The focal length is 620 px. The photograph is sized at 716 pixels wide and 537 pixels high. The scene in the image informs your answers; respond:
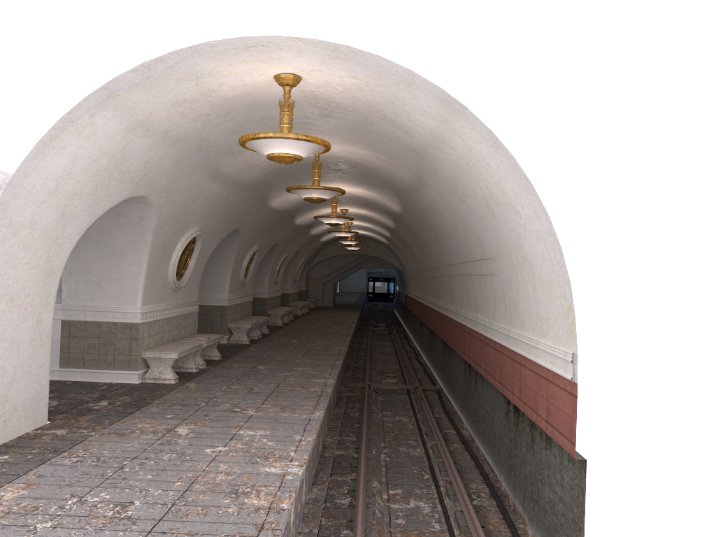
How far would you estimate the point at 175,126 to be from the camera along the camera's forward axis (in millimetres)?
7483

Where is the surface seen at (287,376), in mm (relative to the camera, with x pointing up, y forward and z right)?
(-1950, 11191, -1268)

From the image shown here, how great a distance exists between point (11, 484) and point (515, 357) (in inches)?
223

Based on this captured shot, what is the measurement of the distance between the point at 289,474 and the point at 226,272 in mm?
10763

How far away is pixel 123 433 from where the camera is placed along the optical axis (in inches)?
273

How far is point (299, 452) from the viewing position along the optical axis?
21.1 feet

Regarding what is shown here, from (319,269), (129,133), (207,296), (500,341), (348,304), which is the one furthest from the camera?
(348,304)

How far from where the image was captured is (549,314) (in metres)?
6.37

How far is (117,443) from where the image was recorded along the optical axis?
6524 mm

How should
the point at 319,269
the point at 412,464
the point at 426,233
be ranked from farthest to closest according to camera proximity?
the point at 319,269, the point at 426,233, the point at 412,464

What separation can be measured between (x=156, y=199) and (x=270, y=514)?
564 cm

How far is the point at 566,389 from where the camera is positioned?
5.85 meters

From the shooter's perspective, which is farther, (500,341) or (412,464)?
(412,464)

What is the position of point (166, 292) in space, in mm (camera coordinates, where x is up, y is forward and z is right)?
(-436, 11213, -3458)

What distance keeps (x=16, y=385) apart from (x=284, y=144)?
3830 mm

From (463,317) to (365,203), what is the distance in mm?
6157

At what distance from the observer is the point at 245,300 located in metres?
18.2

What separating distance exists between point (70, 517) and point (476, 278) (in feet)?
24.5

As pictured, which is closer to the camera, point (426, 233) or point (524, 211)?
point (524, 211)

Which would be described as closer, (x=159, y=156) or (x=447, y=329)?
(x=159, y=156)

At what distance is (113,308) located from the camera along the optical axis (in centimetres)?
1000

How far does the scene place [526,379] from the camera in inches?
288

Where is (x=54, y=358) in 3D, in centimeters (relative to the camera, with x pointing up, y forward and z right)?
(-145, 1003, -491)
